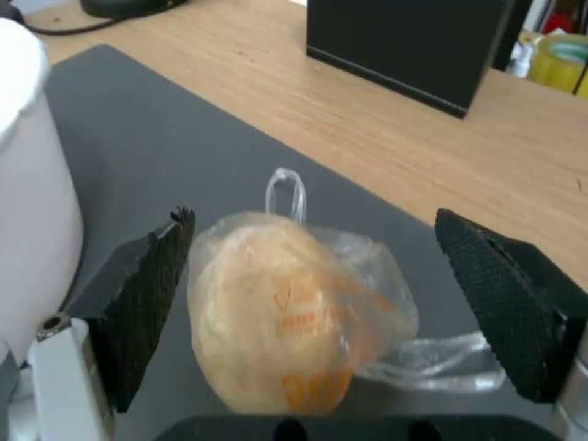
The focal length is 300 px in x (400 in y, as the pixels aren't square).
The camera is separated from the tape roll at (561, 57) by fifty-three centimetres.
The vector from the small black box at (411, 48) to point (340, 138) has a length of twelve centimetres.
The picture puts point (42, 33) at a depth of forty-one centimetres.
